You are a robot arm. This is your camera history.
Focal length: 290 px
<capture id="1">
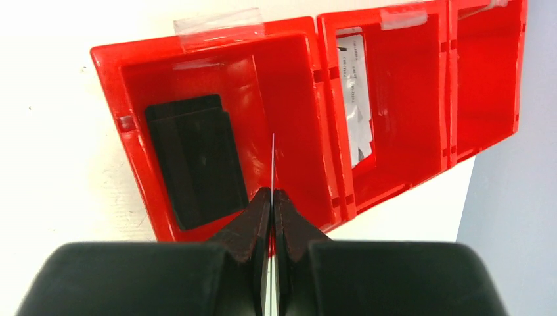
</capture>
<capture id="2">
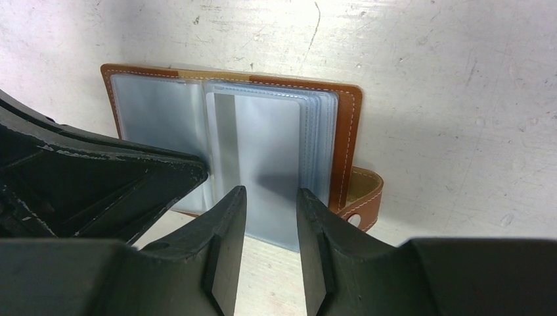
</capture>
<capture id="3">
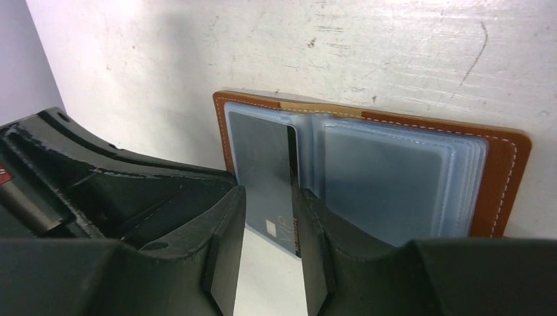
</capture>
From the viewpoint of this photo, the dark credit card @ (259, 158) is 170 mm away.
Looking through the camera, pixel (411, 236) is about 120 mm away.
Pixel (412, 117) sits 112 mm from the camera.
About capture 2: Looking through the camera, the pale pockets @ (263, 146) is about 150 mm away.
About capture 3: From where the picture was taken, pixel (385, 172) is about 118 mm away.
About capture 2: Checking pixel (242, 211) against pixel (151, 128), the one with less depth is pixel (242, 211).
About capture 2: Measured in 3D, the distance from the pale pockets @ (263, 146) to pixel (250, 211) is 44 mm.
